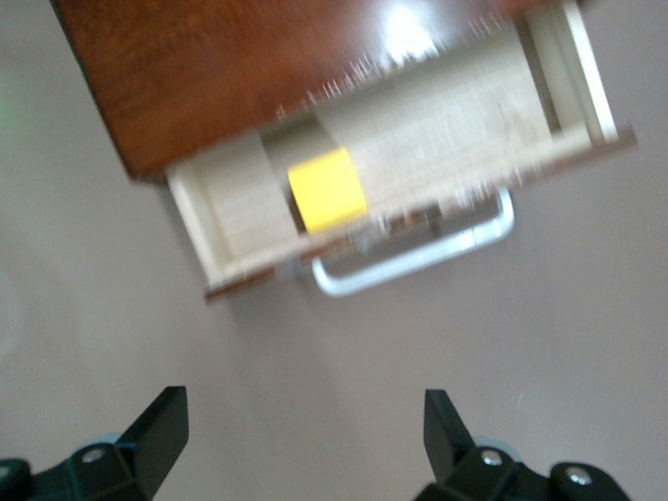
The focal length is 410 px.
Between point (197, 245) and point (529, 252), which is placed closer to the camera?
point (197, 245)

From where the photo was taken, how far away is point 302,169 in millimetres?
304

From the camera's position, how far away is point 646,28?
0.44 metres

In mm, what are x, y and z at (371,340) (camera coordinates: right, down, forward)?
(41, 107, 488)

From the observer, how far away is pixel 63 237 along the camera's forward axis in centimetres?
49.6

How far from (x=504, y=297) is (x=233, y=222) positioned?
0.32m

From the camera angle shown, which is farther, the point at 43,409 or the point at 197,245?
the point at 43,409

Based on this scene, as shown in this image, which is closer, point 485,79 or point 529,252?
point 485,79

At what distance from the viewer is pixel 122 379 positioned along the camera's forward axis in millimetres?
510

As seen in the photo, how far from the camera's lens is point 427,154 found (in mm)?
347

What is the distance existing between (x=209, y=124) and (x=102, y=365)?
398mm

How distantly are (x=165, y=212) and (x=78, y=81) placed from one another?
185mm

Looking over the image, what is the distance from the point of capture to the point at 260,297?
491 millimetres

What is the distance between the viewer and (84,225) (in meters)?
0.49

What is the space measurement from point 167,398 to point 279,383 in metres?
0.38

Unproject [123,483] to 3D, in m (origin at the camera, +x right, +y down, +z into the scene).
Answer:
(-0.049, 0.053, 0.091)

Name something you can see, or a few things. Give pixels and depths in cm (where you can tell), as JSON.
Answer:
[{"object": "block", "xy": [326, 189], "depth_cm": 30.4}, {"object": "handle", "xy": [419, 255]}, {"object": "drawer", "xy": [448, 116], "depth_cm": 34.2}]

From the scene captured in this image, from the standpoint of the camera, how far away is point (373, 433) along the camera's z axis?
499 mm
